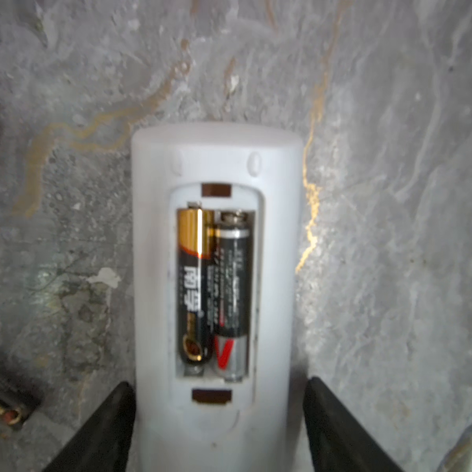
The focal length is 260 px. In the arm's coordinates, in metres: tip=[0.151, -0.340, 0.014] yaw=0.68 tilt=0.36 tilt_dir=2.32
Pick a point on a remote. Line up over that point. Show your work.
Remote: pixel (216, 164)
Going straight down, the gripper lands at: (216, 397)
Offset right in the picture ≈ 0.002 m
Offset up in the picture ≈ 0.072 m
Picture right, in the arm's axes = (cos(yaw), sin(yaw)) = (cos(0.68), sin(0.68)) = (0.778, 0.629)
Picture up, in the arm's axes = (-sin(yaw), cos(yaw)) = (-0.629, 0.778)
Move = offset right × picture right + offset up × picture up = 0.002 × (0.778, 0.629) + 0.072 × (-0.629, 0.778) = (-0.044, 0.057) m
Goal = tip + move = (0.151, -0.340) + (-0.044, 0.057) = (0.107, -0.283) m
Length of the move = √((-0.044)² + 0.057²) = 0.072 m
Lined up before the move (within 0.02 m)? 0.072 ≥ 0.02, so no
